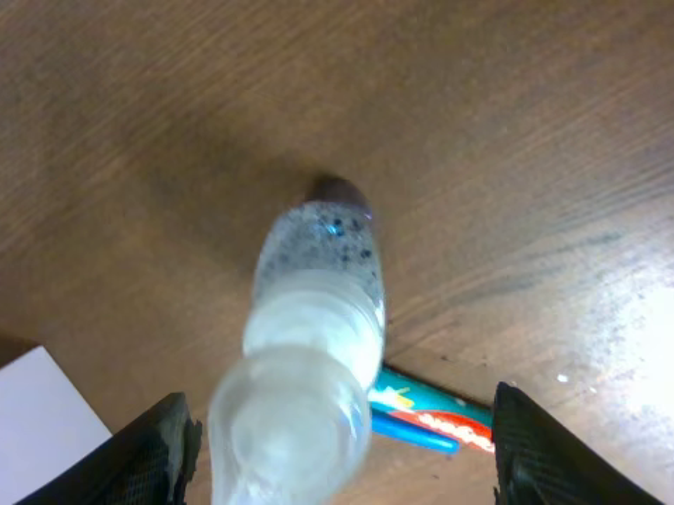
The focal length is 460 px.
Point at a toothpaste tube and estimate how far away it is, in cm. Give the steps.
Location: (403, 397)
Opposite edges: (428, 428), (443, 392)
Apparent span = √((443 − 428)² + (428 − 392)²) = 39 px
True span ≈ 2.2 cm
Depth = focal length × true span ÷ apparent span = 460 × 2.2 ÷ 39 = 25.9 cm
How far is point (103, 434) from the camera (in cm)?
28.3
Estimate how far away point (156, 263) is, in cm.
26.8
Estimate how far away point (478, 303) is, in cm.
25.6
